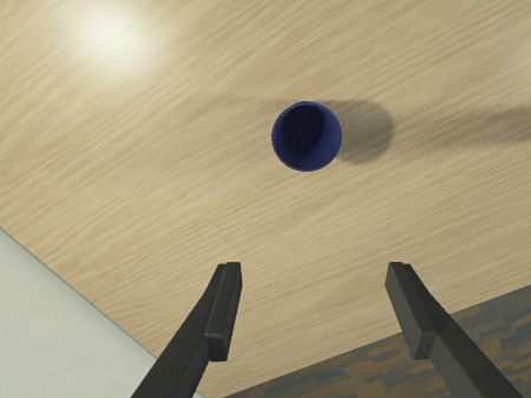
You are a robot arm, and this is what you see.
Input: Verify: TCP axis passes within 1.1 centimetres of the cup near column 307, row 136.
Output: no
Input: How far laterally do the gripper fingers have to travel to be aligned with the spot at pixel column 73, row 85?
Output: My estimate is 28.9 centimetres to the left.
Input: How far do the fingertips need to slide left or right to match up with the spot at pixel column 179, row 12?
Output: 14.1 centimetres to the left to line up with the spot at pixel column 179, row 12.
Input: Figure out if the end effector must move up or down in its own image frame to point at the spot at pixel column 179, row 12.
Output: Up, in its own frame.
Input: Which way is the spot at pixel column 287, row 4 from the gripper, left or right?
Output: left
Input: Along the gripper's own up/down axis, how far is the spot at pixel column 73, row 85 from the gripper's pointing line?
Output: Moving 4.6 centimetres up aligns it.
